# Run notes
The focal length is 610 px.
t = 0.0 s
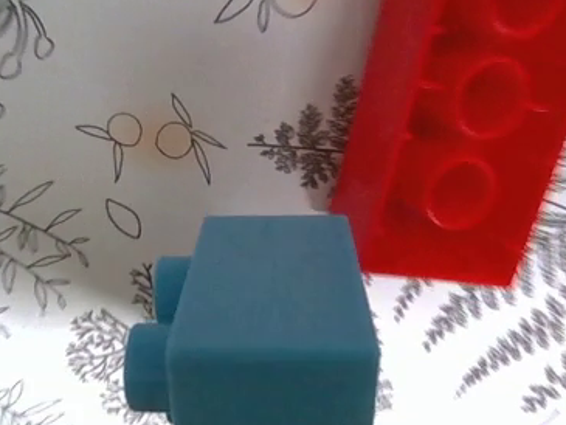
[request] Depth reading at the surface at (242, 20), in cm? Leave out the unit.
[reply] 10.8
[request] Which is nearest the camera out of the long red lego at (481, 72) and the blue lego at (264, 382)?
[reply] blue lego
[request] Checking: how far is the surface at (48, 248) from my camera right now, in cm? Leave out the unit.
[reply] 11.1
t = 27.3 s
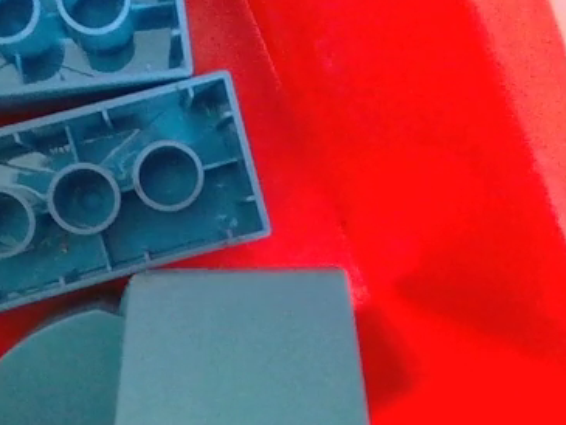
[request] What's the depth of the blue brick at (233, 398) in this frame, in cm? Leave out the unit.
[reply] 7.4
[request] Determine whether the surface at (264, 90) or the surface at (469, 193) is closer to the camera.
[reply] surface at (469, 193)
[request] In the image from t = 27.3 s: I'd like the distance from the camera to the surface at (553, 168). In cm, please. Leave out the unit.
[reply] 7.0
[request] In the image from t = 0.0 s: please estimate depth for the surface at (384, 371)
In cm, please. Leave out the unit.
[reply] 14.1
